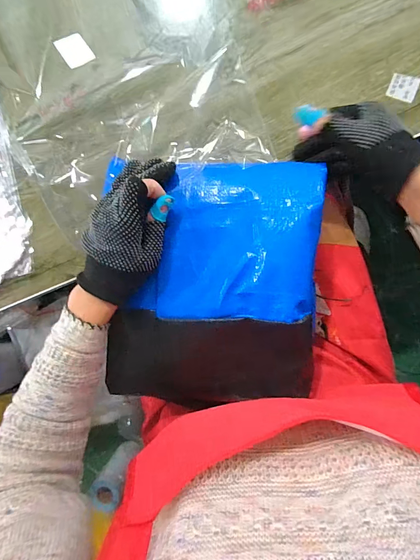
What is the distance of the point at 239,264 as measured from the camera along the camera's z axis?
0.339m

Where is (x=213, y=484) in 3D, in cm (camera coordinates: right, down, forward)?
(0.2, 13.9, 23.7)

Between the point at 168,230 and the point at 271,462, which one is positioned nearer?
the point at 271,462

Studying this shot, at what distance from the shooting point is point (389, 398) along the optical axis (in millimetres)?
316

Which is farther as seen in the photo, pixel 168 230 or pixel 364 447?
pixel 168 230

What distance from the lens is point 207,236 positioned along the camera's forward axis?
1.150 feet

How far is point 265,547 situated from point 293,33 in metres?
0.477

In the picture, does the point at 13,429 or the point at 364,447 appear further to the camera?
the point at 13,429

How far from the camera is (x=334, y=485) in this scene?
8.65 inches

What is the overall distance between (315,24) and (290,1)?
0.042 metres

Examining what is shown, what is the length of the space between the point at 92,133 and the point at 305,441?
41.7 cm

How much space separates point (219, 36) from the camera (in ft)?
1.306

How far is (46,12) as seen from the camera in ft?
1.418

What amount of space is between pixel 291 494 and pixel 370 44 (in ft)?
1.479

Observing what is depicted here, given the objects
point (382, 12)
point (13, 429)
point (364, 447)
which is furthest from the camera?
point (382, 12)

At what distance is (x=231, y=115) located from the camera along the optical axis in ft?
1.307

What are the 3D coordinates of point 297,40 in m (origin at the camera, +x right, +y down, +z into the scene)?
(0.102, -0.278, 0.385)

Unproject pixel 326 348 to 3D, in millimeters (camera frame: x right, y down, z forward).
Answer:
(152, 88, 449)

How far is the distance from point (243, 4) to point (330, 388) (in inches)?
18.15

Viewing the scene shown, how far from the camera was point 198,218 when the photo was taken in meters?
0.353

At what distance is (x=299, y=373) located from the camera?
363 mm

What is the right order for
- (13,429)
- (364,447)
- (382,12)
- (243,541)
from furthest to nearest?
(382,12) > (13,429) > (364,447) > (243,541)

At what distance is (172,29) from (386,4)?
245 millimetres
